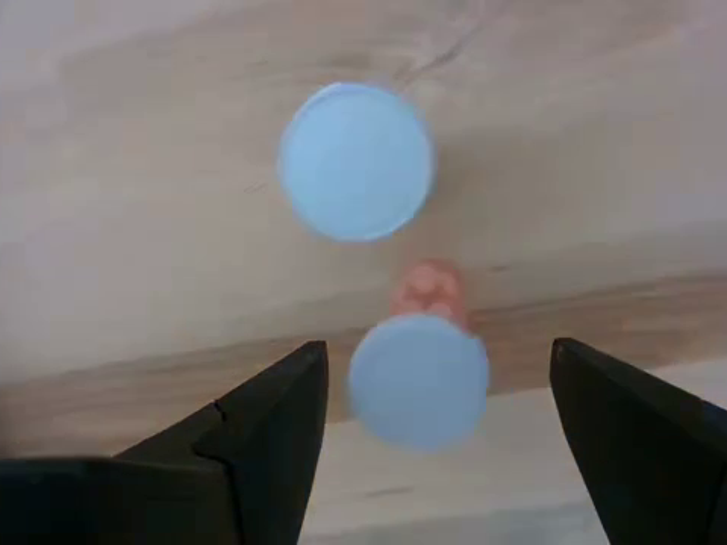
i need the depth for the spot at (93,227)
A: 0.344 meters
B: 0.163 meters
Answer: B
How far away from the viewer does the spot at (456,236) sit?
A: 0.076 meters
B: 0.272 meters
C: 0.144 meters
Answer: C
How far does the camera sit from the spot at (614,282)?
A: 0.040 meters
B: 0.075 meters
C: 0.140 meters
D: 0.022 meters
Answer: C
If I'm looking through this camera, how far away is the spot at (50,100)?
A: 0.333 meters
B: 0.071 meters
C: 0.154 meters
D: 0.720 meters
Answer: C
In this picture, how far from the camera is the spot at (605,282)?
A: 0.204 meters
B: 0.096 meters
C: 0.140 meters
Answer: C
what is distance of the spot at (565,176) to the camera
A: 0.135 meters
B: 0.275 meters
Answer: A
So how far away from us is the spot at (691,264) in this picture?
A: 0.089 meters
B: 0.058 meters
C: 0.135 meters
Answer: C
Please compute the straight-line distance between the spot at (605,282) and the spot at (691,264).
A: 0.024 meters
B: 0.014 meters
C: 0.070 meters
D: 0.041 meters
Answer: A
